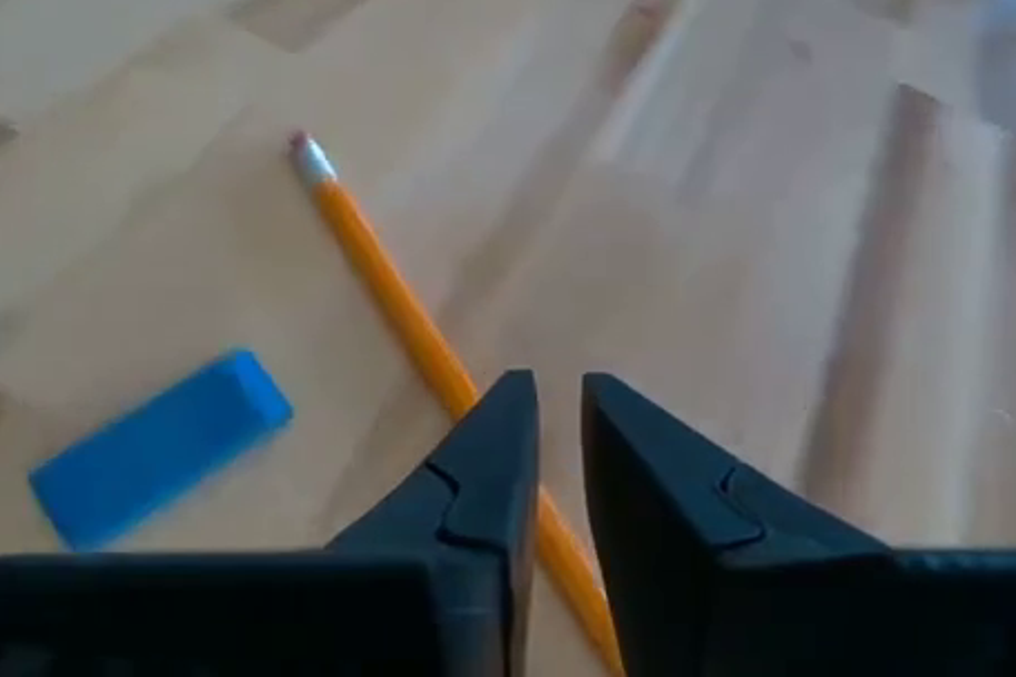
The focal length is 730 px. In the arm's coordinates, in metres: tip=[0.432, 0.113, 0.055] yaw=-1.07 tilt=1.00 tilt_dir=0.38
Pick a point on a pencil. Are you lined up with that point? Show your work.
Pencil: at (562, 553)
Going straight down, the gripper lands at: (497, 520)
Error right in the picture ≈ 0.014 m
Error up in the picture ≈ -0.006 m
Picture right, in the arm's axes = (cos(yaw), sin(yaw)) = (cos(-1.07), sin(-1.07)) = (0.480, -0.877)
Picture up, in the arm's axes = (-sin(yaw), cos(yaw)) = (0.877, 0.480)
Move = error right * picture right + error up * picture up = 0.014 * (0.480, -0.877) + (-0.006) * (0.877, 0.480) = (0.001, -0.015) m
New position = tip + move = (0.432, 0.113) + (0.001, -0.015) = (0.433, 0.098) m
Distance to move = sqrt(0.001^2 + (-0.015)^2) = 0.015 m
Lined up (within 0.02 m)? 0.015 < 0.02, so yes
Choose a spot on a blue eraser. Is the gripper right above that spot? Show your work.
Blue eraser: at (101, 486)
Going straight down, the gripper lands at: (497, 520)
Error right in the picture ≈ -0.080 m
Error up in the picture ≈ 0.000 m
Picture right, in the arm's axes = (cos(yaw), sin(yaw)) = (cos(-1.07), sin(-1.07)) = (0.480, -0.877)
Picture up, in the arm's axes = (-sin(yaw), cos(yaw)) = (0.877, 0.480)
Move = error right * picture right + error up * picture up = -0.080 * (0.480, -0.877) + 0.000 * (0.877, 0.480) = (-0.038, 0.070) m
New position = tip + move = (0.432, 0.113) + (-0.038, 0.070) = (0.394, 0.183) m
Distance to move = sqrt((-0.038)^2 + 0.070^2) = 0.080 m
Lined up (within 0.02 m)? 0.080 >= 0.02, so no
